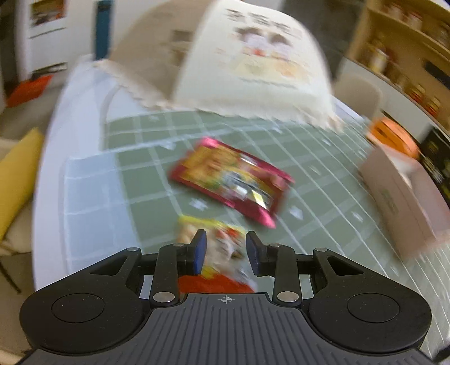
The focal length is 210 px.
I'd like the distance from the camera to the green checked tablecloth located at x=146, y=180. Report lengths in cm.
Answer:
22.3
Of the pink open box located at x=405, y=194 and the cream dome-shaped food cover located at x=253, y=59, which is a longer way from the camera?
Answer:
cream dome-shaped food cover
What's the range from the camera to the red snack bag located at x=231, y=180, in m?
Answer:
0.229
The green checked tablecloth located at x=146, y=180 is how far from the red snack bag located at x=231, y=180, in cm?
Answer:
9.4
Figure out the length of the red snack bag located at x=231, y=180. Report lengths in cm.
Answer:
13.0
